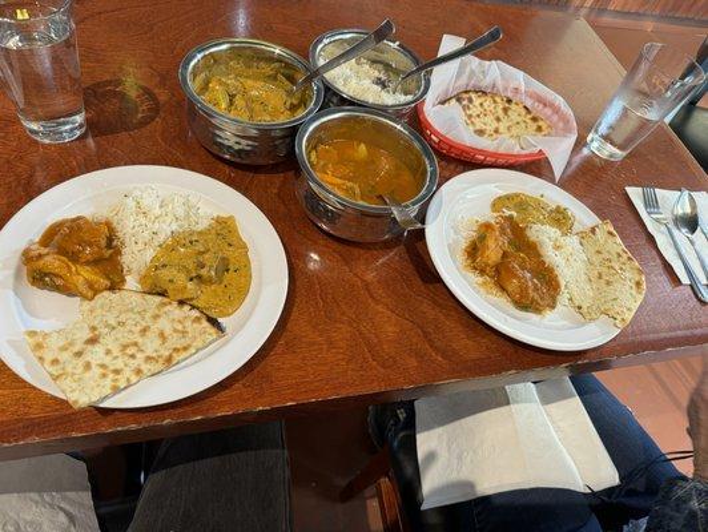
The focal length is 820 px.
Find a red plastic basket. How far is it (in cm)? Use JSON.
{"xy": [470, 150], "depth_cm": 99.3}
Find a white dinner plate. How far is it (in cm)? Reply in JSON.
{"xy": [463, 283], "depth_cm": 86.9}
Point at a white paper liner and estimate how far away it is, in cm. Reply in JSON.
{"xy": [503, 87], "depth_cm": 110.7}
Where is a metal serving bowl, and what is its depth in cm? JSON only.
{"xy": [237, 129], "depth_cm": 86.2}
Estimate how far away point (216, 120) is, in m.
0.859
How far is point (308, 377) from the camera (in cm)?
78.4
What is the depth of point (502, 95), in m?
1.103
